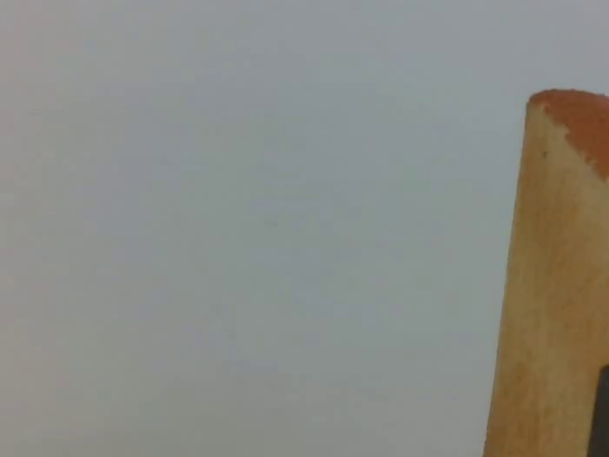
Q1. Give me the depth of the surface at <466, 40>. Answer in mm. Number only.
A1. 477

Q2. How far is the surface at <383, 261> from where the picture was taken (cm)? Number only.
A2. 53.4

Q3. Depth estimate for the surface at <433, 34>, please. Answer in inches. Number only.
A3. 18.4

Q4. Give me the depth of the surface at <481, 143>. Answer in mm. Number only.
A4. 516

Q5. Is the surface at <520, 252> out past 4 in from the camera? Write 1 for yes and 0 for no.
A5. 1

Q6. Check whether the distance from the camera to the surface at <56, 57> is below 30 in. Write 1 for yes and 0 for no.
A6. 1

